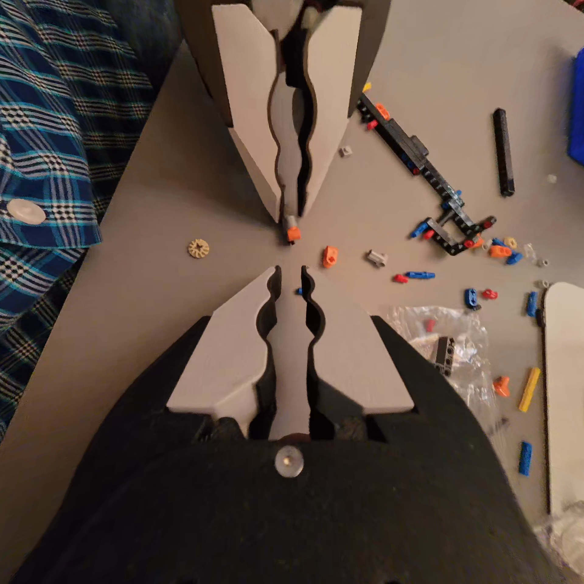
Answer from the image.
the surface at 277,149 vs the surface at 461,260 farther ... The surface at 461,260.
the surface at 24,449 z-depth ... 12 cm.
the surface at 172,88 distance from the surface at 330,400 ... 23 cm.
the surface at 430,13 z distance from camera ... 27 cm.
camera proximity the surface at 172,88 vs the surface at 330,400 ... The surface at 330,400.
measured distance the surface at 502,175 to the surface at 277,149 ... 25 cm.
